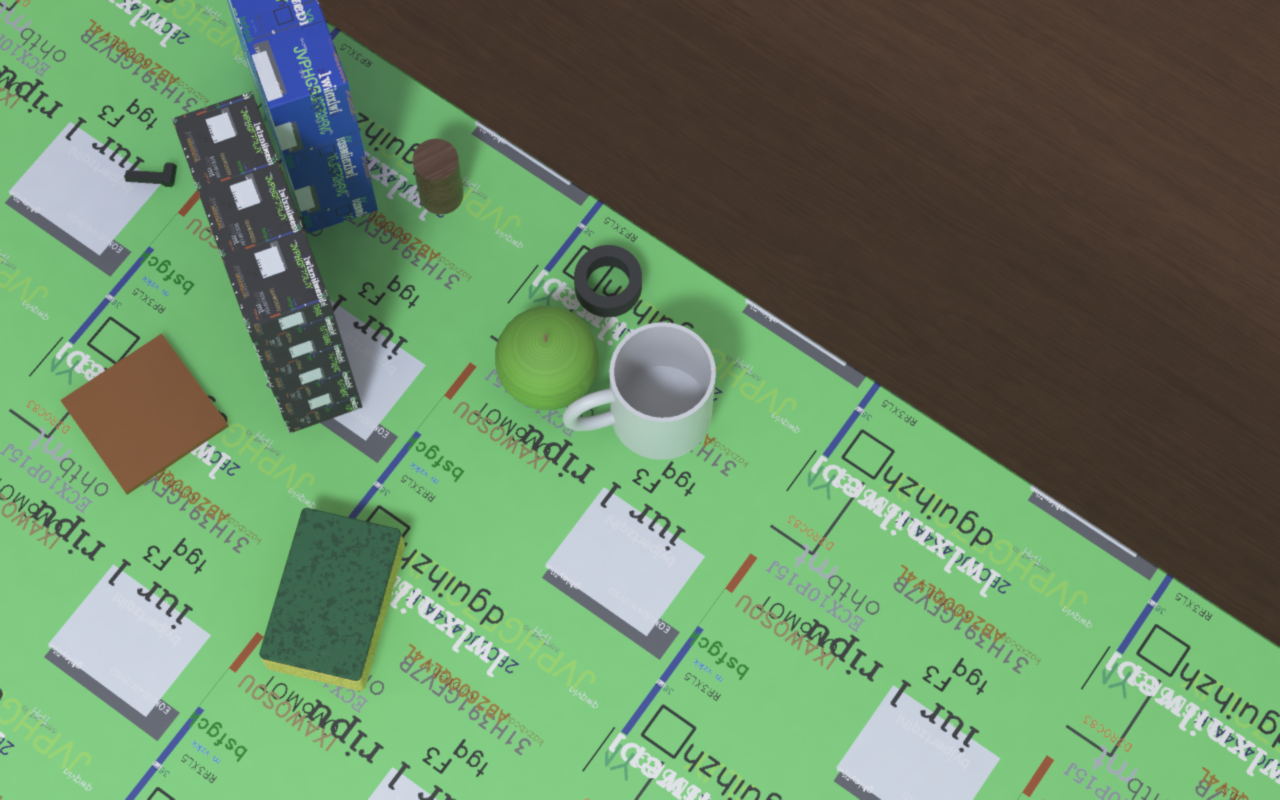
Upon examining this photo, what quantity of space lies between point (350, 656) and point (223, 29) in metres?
0.52

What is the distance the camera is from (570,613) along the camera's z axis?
5.665 ft

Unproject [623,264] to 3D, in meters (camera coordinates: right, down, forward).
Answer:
(-0.012, -0.100, 1.802)

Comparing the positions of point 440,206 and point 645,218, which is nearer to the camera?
point 440,206

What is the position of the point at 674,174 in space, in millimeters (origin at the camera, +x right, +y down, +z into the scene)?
(39, -256, 2772)

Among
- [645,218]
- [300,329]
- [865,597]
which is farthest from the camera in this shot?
[645,218]

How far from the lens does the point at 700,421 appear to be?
1.72 meters

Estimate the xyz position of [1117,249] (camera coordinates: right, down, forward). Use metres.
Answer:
(0.536, -0.169, 2.743)

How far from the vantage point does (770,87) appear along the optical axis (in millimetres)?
2809

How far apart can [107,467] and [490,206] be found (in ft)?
1.12

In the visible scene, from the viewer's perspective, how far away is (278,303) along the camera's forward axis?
1.58 m

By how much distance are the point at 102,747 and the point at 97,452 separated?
0.21 meters

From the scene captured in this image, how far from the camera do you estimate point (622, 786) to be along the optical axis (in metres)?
1.69

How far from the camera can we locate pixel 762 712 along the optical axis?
170.3cm

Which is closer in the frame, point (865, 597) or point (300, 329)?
point (300, 329)

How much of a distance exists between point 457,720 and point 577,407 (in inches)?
9.18

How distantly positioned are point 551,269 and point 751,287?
0.93m

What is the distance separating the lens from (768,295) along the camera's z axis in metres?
2.72

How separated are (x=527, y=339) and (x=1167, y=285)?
1.21 metres

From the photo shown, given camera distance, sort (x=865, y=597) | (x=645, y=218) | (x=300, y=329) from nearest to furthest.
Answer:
(x=300, y=329), (x=865, y=597), (x=645, y=218)

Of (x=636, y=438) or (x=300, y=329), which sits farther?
(x=636, y=438)

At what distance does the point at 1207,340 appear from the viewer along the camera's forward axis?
2.71 m

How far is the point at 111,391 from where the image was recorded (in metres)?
1.77
